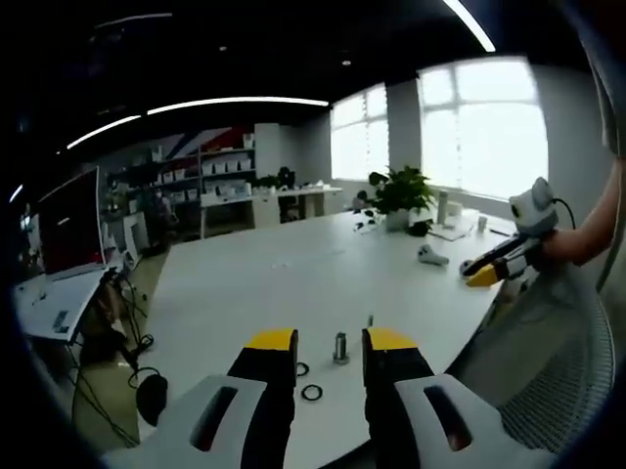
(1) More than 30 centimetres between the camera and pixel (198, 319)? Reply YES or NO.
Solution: YES
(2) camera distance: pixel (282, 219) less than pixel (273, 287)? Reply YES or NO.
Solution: NO
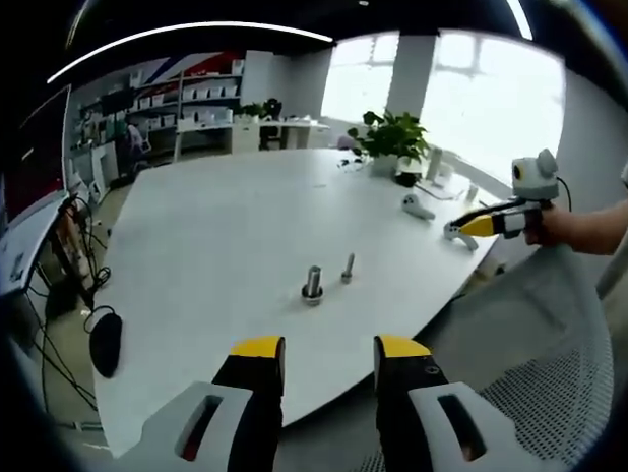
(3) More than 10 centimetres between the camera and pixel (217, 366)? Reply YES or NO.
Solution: YES
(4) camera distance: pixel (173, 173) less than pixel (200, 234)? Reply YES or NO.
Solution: NO
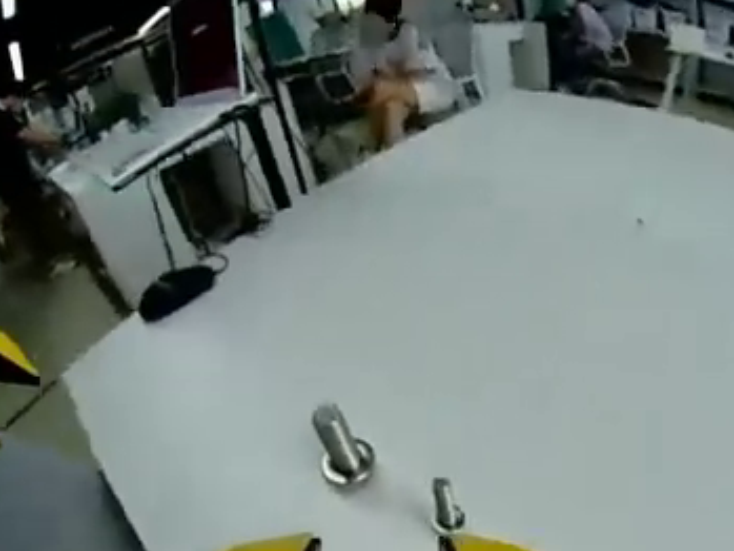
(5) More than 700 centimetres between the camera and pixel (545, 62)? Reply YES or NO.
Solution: NO
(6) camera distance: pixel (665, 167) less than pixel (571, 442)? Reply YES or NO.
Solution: NO
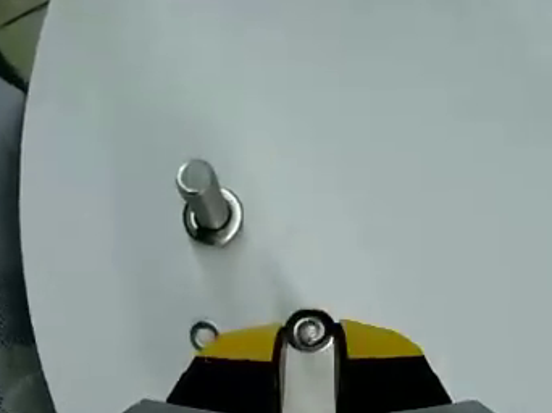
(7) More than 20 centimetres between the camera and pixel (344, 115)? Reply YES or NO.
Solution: YES
